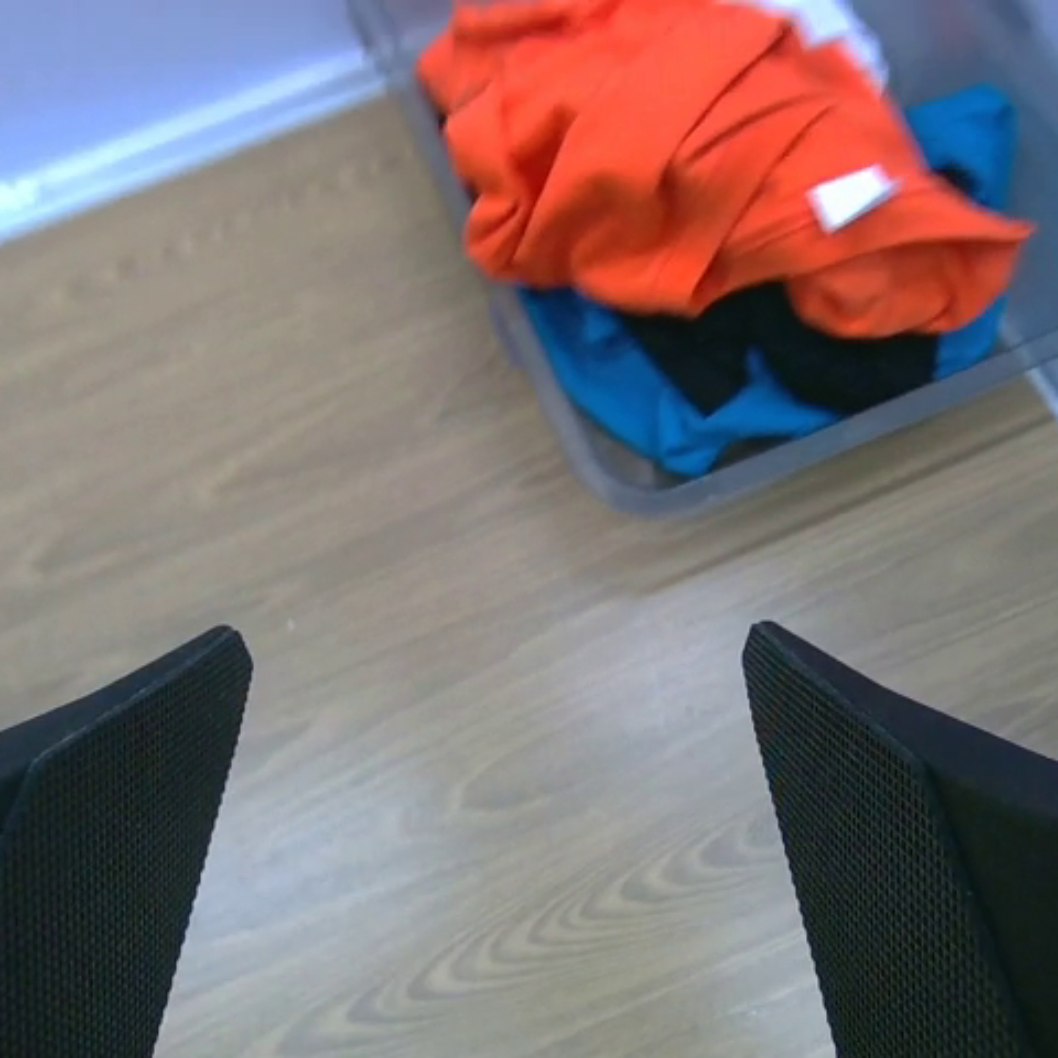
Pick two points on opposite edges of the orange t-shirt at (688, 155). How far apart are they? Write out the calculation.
Physical size ≈ 21.4 cm
Edge pixels: (445, 126), (950, 188)
Apparent size = √((950 − 445)² + (188 − 126)²) = 509 px
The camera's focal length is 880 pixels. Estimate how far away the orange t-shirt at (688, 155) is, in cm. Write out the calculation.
Distance from the camera = focal length × physical size ÷ apparent size = 880 × 21.4 ÷ 509 = 37.0 cm
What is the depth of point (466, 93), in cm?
47.2
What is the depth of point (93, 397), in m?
0.520
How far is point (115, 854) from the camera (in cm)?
10.3
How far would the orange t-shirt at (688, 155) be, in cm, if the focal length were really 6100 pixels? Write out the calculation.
Distance from the camera = focal length × physical size ÷ apparent size = 6100 × 21.4 ÷ 509 = 256.5 cm
